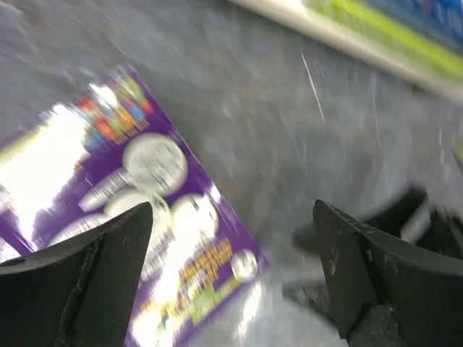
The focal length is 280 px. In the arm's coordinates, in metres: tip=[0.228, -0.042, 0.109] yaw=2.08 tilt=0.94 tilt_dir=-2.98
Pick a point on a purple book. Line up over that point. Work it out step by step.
Purple book: pixel (105, 153)
Going straight down, the gripper lands at: (191, 197)
Error right in the picture ~ -0.060 m
Error up in the picture ~ 0.034 m
Picture right, in the arm's axes = (cos(yaw), sin(yaw)) = (cos(2.08), sin(2.08)) = (-0.487, 0.873)
Picture up, in the arm's axes = (-sin(yaw), cos(yaw)) = (-0.873, -0.487)
Move = error right * picture right + error up * picture up = -0.060 * (-0.487, 0.873) + 0.034 * (-0.873, -0.487) = (0.000, -0.069) m
New position = tip + move = (0.228, -0.042) + (0.000, -0.069) = (0.228, -0.111) m
Length of the move = sqrt(0.000**2 + (-0.069)**2) = 0.069 m
Lined up to begin with (within 0.02 m)? 0.069 >= 0.02, so no
